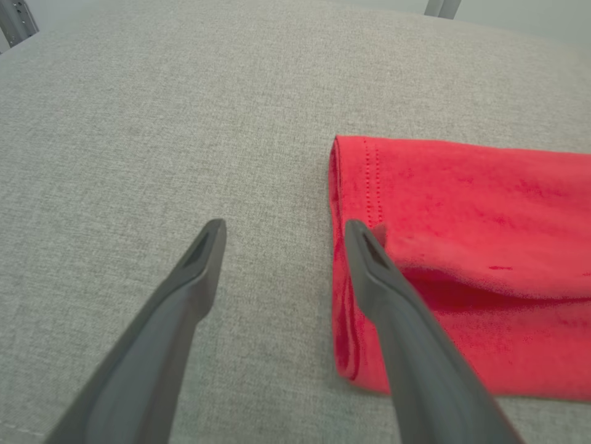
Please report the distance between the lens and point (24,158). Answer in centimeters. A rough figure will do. 16 cm
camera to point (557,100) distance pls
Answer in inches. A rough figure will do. 9 in
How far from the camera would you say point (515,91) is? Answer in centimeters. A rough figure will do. 23 cm
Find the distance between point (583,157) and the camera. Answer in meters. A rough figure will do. 0.18 m
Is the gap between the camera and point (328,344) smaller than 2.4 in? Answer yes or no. no
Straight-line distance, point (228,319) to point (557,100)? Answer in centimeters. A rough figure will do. 29 cm
